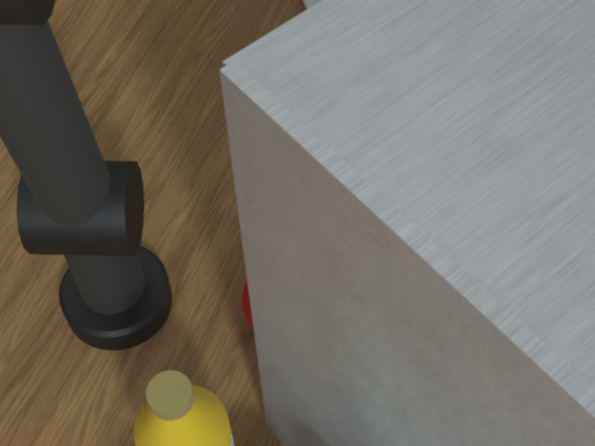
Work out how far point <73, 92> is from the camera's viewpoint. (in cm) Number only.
61.9
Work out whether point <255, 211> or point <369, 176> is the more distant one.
point <255, 211>
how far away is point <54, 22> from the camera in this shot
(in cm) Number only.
110.1
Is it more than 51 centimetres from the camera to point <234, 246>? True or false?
true
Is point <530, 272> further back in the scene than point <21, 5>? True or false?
false
